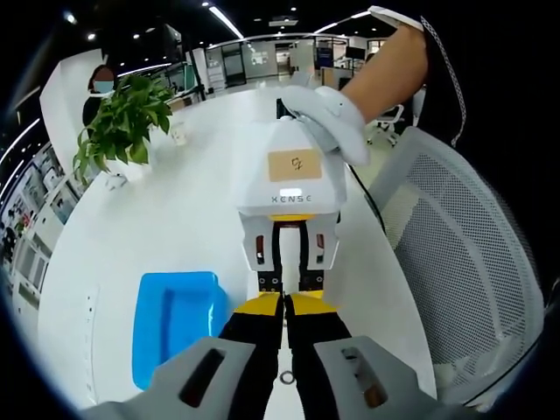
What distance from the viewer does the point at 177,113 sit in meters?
1.16

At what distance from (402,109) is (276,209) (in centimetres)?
220.4

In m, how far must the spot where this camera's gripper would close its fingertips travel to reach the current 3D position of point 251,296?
0.13

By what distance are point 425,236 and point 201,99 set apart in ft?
6.26

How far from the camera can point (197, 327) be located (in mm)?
188

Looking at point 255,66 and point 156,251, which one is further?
point 255,66

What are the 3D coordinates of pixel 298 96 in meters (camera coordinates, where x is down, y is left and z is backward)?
(-0.060, -0.008, -0.084)

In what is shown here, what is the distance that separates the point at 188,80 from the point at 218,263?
1645 millimetres

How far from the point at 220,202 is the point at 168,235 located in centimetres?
12.5

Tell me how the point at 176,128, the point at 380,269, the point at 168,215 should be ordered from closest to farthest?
the point at 380,269 < the point at 168,215 < the point at 176,128

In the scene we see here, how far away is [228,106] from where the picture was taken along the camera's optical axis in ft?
3.11

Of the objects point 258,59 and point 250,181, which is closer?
point 250,181

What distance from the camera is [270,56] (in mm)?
4106

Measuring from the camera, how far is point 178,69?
3383 millimetres

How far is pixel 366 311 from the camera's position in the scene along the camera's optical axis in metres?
0.19

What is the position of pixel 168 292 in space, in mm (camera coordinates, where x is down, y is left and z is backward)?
(123, 173, -219)

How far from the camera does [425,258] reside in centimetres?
22.9

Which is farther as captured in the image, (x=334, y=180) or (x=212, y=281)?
(x=212, y=281)

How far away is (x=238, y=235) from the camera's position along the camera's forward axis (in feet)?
0.96

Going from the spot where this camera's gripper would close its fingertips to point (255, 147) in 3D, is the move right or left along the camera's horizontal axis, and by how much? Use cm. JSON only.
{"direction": "left", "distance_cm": 1.8}

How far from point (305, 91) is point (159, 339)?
1.028ft

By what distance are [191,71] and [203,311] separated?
172.7 cm

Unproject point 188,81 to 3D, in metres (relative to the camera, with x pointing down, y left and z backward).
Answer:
(-1.107, 0.815, -1.138)

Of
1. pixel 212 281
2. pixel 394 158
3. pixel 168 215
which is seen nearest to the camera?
pixel 212 281

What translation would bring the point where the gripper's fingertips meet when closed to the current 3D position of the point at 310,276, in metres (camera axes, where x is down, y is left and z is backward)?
(0.002, -0.021, -0.046)

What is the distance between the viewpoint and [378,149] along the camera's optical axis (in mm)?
1851

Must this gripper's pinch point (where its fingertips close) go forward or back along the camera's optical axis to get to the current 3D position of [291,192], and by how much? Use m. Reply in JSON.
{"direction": "back", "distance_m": 0.029}
